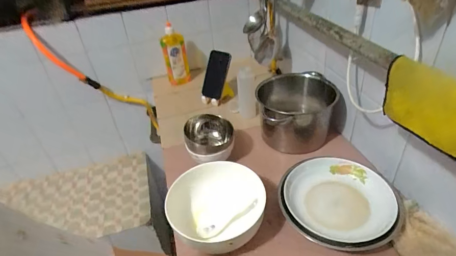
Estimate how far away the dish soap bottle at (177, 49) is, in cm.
100.1
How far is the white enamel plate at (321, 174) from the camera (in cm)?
57.1
